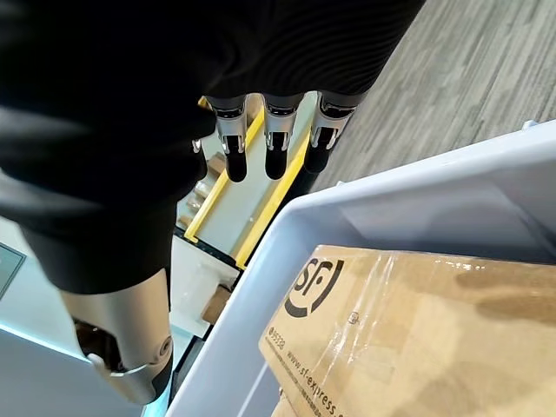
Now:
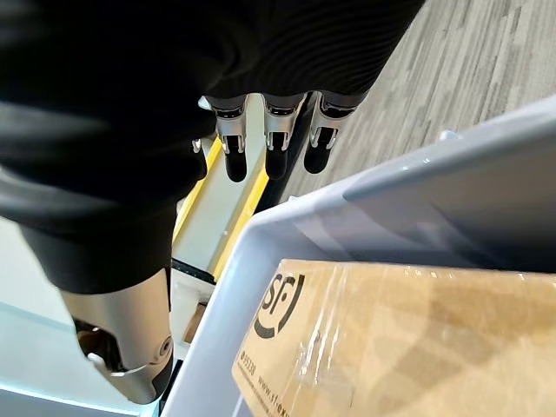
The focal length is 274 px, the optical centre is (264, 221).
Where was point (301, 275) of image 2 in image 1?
[340, 261]
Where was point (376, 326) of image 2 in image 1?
[423, 312]
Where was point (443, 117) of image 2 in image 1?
[498, 118]
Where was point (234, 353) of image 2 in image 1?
[261, 329]
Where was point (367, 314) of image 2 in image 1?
[414, 300]
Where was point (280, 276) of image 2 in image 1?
[315, 261]
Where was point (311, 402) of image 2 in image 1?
[345, 378]
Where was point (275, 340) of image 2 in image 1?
[308, 319]
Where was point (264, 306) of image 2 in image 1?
[296, 287]
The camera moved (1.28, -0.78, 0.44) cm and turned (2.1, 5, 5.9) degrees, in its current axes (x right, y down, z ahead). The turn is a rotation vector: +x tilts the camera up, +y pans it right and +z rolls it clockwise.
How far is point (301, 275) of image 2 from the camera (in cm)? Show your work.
Match in image 1: (340, 261)
Lens distortion: small
Without the rotation = (340, 261) rotated by (-2.1, -5, -5.9) degrees = (319, 264)
Parallax in x = 319 - 301 = 18 px
Pixels from centre = 319 - 264 = 55 px
Depth = (focal length * move right - pixels from centre * move ahead) / parallax = (274 * 1.28 - 55 * 0.44) / 18 = (350.72 - 24.2) / 18 = 326.52 / 18 = 18.1 cm
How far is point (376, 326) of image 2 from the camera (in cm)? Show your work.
Match in image 1: (423, 312)
Lens distortion: small
Without the rotation = (423, 312) rotated by (-2.1, -5, -5.9) degrees = (403, 304)
Parallax in x = 403 - 376 = 27 px
Pixels from centre = 403 - 264 = 139 px
Depth = (focal length * move right - pixels from centre * move ahead) / parallax = (274 * 1.28 - 139 * 0.44) / 27 = (350.72 - 61.16) / 27 = 289.56 / 27 = 10.7 cm
